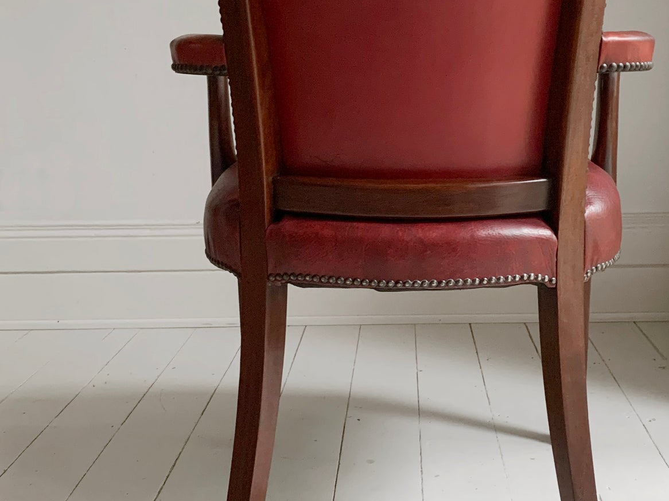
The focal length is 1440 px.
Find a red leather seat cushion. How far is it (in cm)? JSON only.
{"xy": [415, 241], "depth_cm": 174.6}
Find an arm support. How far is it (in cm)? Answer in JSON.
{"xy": [609, 87], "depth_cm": 212.6}
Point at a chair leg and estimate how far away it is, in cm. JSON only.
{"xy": [253, 429], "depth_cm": 182.5}
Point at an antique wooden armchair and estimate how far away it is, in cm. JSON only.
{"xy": [413, 100], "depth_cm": 172.7}
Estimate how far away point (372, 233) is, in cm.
175.0
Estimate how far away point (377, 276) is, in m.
1.757
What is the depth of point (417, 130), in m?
1.742
